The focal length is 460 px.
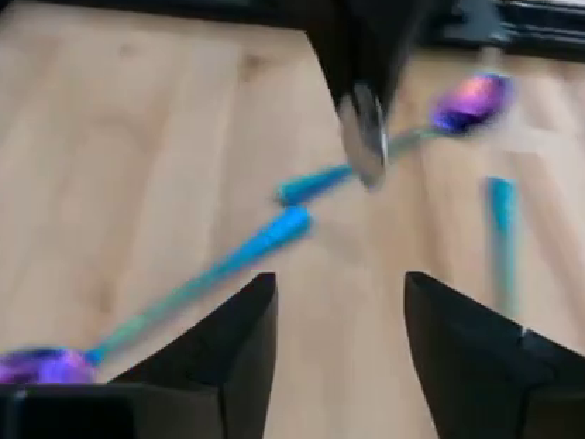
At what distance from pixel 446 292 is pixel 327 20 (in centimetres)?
10.6

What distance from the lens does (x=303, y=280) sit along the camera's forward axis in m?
0.255

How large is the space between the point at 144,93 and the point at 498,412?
1.046 ft

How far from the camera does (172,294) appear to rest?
24.2cm

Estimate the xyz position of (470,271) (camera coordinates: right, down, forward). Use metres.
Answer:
(0.105, 0.031, 0.269)

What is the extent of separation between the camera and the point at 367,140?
17.2 cm

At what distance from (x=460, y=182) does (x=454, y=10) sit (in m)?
0.183

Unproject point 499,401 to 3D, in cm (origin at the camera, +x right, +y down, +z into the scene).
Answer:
(3.0, 2.7, 6.7)

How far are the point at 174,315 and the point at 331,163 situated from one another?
14.3 cm

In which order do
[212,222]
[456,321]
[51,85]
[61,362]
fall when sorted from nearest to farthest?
[456,321] < [61,362] < [212,222] < [51,85]

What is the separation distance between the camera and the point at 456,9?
0.398 m

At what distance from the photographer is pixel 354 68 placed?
16.4 centimetres

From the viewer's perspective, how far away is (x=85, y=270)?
0.245 meters

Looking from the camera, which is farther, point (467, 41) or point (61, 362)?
point (467, 41)

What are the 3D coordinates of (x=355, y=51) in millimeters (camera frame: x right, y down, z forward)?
(23, -59, 160)

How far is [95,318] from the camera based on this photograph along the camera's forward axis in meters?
0.231

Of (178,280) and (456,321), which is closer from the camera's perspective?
(456,321)

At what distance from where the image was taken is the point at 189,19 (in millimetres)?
390

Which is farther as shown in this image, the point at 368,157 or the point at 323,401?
the point at 323,401

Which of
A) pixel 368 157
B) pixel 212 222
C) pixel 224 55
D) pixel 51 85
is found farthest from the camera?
pixel 224 55

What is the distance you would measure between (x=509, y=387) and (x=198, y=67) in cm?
33.8

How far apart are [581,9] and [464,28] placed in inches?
5.89

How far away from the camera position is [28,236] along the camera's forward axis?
0.253 metres
